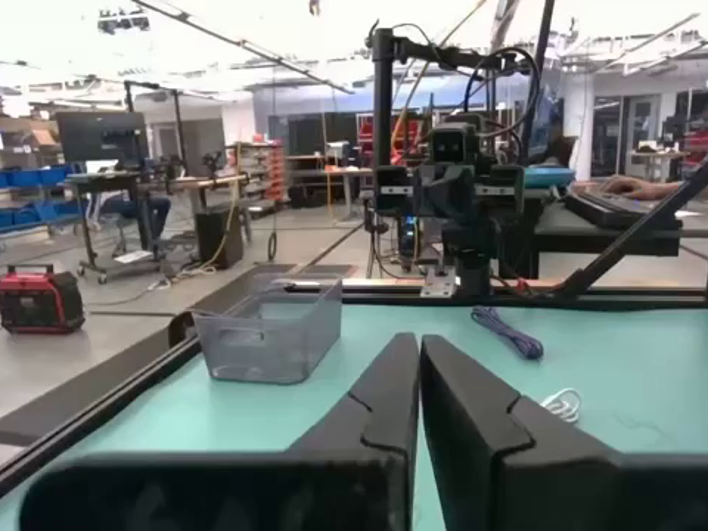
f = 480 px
| closest to lens, point 462,450 or point 123,40 | point 462,450 |
| point 460,366 depth | 8.6 cm |
| closer to viewer point 325,133 vs point 602,342 | point 602,342 |
